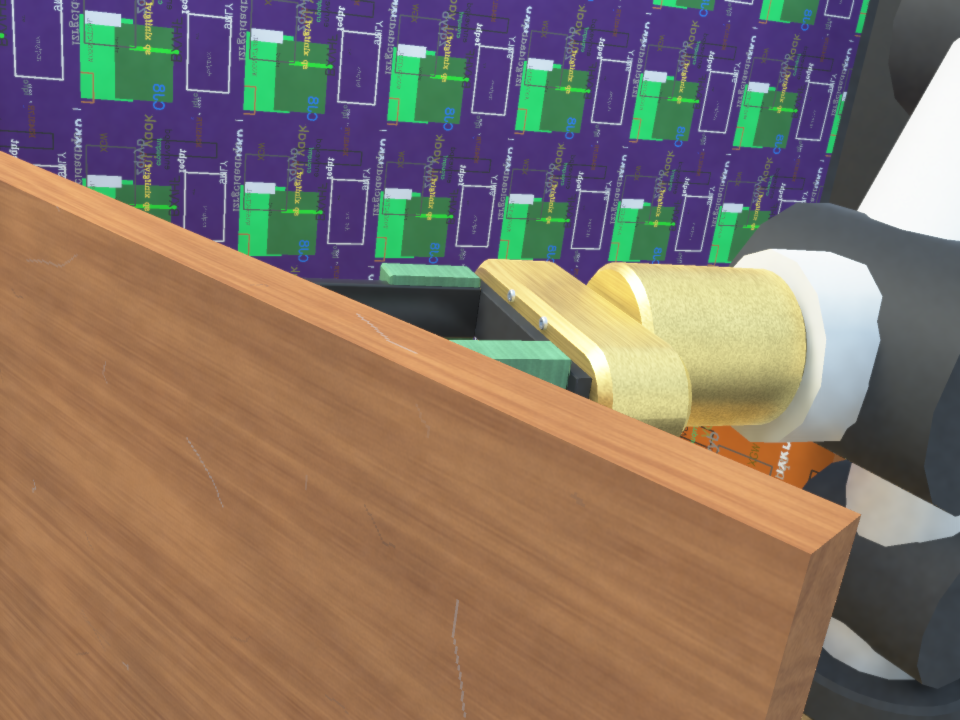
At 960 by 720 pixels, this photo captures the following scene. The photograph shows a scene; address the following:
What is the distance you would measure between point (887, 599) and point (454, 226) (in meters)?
0.36

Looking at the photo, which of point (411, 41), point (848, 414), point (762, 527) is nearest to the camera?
point (762, 527)

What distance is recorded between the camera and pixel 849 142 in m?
1.20

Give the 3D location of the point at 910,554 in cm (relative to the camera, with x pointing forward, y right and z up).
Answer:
(62.0, 27.3, -12.3)

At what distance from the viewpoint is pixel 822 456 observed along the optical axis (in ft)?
2.58

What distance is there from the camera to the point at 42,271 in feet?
0.97

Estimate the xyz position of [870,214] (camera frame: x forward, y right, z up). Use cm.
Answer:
(46.1, 18.4, 6.8)

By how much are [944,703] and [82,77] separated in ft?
2.10

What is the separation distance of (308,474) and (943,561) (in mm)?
510

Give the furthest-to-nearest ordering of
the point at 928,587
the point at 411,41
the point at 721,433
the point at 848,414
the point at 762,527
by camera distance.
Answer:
the point at 721,433
the point at 928,587
the point at 411,41
the point at 848,414
the point at 762,527

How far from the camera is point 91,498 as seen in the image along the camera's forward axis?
304 mm

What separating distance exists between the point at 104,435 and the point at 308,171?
0.30 meters

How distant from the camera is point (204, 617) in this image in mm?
271

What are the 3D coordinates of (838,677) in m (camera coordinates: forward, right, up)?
(0.653, 0.239, -0.212)

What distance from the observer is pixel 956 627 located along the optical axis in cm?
62.4

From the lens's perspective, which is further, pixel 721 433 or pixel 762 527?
pixel 721 433

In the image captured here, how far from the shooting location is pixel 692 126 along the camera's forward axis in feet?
2.11

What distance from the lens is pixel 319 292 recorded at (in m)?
0.24

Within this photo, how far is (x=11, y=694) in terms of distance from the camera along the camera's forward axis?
382 millimetres

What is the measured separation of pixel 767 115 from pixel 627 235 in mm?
126

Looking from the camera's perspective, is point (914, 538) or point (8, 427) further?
point (914, 538)

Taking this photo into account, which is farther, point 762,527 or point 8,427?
point 8,427

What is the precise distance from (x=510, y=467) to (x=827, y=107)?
582 millimetres
